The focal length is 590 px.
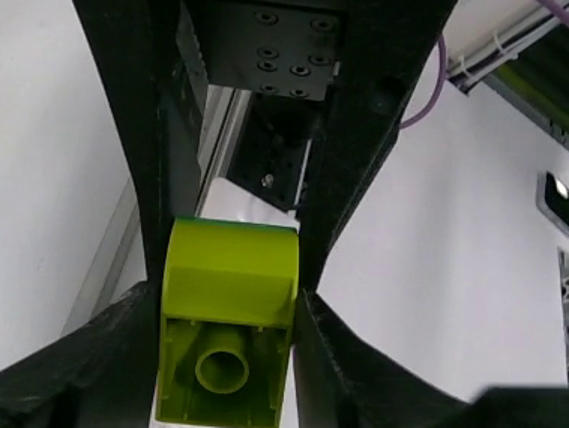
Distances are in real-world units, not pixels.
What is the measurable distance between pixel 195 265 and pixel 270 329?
2.6cm

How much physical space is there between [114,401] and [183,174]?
8.0cm

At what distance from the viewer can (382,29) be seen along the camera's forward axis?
0.393 ft

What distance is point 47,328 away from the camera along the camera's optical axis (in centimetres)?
38.8

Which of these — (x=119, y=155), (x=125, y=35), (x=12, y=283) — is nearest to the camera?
(x=125, y=35)

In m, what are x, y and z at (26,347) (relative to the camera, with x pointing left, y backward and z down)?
(0.170, -0.375, 0.088)

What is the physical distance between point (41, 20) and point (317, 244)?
42.6 centimetres

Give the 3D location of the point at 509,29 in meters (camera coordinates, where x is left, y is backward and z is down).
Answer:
(-0.282, -0.765, -0.232)

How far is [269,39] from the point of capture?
164 mm

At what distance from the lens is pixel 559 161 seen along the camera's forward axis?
3.087 ft

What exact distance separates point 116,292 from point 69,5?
258 mm

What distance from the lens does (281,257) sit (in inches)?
5.67

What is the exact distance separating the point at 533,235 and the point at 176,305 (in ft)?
2.48

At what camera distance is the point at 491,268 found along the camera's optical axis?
721mm

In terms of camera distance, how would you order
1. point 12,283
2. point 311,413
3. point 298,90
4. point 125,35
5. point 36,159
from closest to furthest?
point 311,413 → point 125,35 → point 298,90 → point 12,283 → point 36,159

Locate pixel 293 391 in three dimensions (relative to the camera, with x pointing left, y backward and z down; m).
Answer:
(-0.007, -0.472, 0.143)

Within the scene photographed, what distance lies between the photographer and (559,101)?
128.66 inches

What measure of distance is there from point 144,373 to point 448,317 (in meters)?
0.56

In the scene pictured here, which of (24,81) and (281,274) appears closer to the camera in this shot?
(281,274)

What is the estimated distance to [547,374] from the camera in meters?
0.70

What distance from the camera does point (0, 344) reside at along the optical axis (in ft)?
1.20

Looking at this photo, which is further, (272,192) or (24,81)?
(272,192)

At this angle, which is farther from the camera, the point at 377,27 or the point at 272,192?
the point at 272,192
